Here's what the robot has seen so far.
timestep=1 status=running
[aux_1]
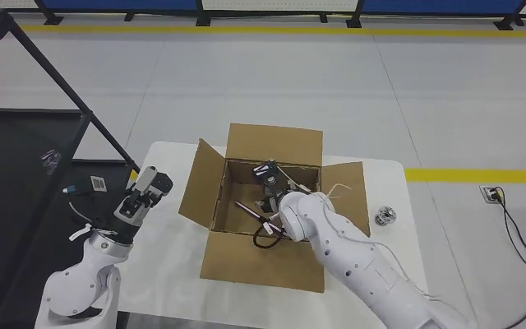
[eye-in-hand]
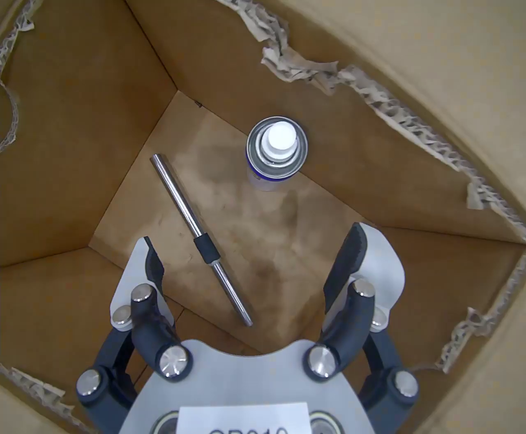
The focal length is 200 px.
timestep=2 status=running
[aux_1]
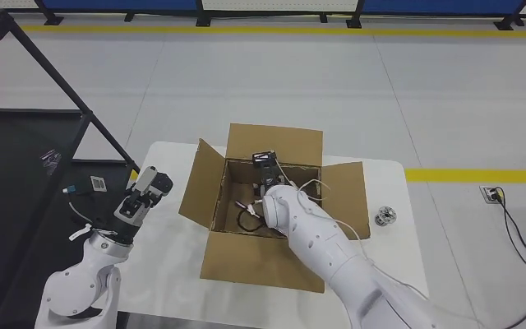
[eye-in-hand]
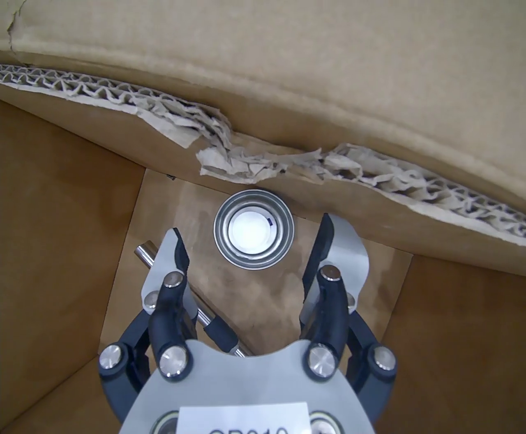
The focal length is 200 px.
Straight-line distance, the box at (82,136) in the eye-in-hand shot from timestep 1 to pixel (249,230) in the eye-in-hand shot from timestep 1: 17.9 cm.
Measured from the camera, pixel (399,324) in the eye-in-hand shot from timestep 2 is 18.5 cm away.
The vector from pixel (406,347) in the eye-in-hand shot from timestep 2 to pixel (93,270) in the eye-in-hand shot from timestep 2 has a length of 29.0 cm.
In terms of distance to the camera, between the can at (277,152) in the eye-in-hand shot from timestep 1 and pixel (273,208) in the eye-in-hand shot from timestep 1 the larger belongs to pixel (273,208) in the eye-in-hand shot from timestep 1.
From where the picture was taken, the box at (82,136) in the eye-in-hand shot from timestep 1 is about 15.5 cm away.
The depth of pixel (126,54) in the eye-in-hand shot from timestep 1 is 14.2 cm.
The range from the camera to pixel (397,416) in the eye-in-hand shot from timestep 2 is 14.8 cm.
